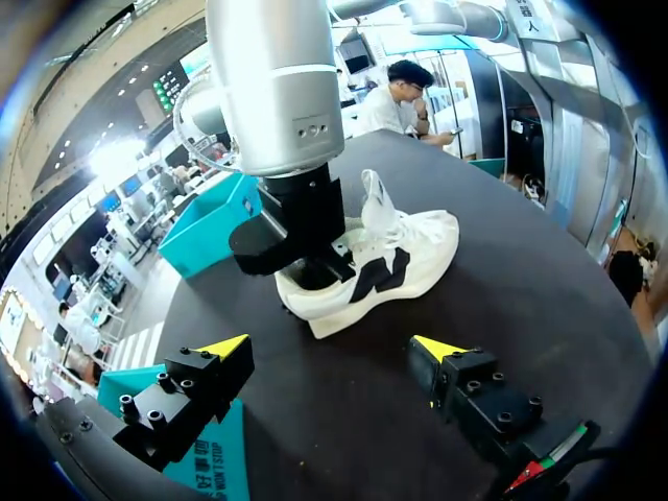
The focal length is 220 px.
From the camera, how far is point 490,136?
1390 millimetres

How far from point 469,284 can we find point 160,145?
7447 mm

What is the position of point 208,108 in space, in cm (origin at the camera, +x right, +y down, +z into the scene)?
(-10.6, -12.7, 13.6)

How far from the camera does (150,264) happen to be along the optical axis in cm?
353.7

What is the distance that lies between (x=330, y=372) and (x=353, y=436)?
9.5 centimetres

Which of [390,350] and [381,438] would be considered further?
[390,350]

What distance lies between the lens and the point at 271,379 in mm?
280

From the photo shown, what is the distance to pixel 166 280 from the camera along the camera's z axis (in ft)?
8.52

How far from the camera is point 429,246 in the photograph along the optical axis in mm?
262

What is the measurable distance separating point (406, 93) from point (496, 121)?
46.50 inches

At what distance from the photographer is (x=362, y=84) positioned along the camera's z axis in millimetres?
4342

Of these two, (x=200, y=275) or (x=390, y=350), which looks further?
(x=200, y=275)

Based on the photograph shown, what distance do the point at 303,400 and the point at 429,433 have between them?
164mm

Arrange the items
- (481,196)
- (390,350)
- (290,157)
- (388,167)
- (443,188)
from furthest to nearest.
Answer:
(388,167) → (443,188) → (481,196) → (390,350) → (290,157)

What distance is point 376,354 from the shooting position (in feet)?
0.85

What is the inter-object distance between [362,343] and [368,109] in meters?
1.21

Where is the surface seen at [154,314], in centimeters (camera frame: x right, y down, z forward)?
(-224.3, 74.7, 206.4)

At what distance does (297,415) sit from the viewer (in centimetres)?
22.8

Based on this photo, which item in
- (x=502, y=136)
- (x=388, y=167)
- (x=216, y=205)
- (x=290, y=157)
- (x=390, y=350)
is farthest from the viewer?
(x=502, y=136)

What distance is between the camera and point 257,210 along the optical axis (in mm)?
681

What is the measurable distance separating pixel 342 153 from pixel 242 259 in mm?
819

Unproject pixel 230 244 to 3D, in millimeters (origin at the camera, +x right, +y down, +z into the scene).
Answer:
(-98, -11, 197)

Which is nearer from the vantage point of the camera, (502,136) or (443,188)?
(443,188)
